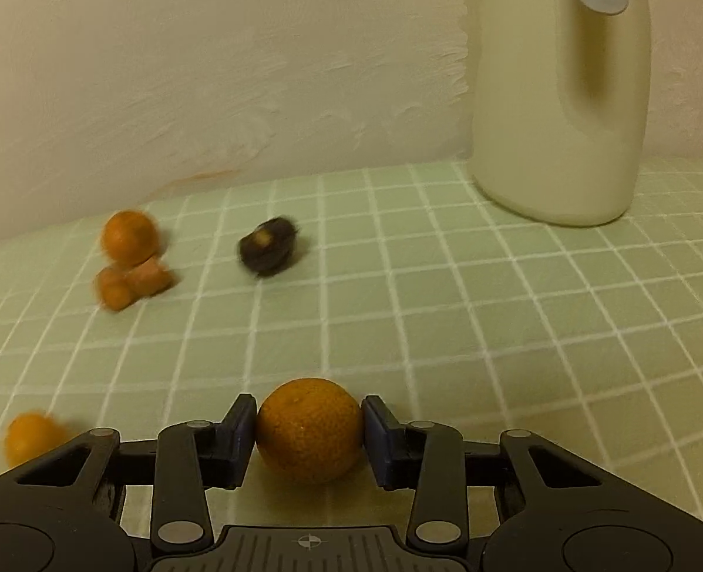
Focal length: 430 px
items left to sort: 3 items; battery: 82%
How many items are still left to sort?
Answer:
3 items
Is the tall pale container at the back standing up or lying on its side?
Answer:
Standing upright
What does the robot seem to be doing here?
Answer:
It seems to be picking up a small orange fruit from the table.
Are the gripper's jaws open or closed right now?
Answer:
The jaws are partly open, with a round orange fruit between them.
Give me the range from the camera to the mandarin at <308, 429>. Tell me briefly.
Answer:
The camera is 12.0 cm from the mandarin at <308, 429>.
